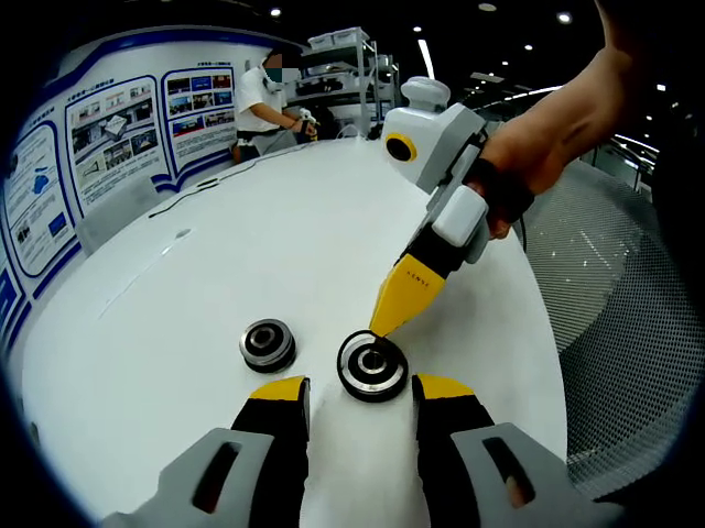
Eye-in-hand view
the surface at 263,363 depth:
14.3 cm
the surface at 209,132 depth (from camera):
177.8 cm
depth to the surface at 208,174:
197.3 cm
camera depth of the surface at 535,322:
16.7 cm
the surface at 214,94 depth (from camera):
158.8 cm
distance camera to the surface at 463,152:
13.4 cm
